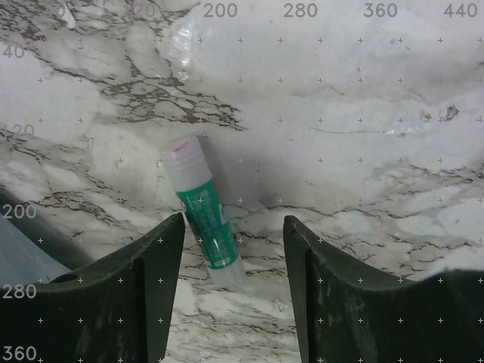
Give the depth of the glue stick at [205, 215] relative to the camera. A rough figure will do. It's 6 inches away.
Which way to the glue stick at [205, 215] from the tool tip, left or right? Left.
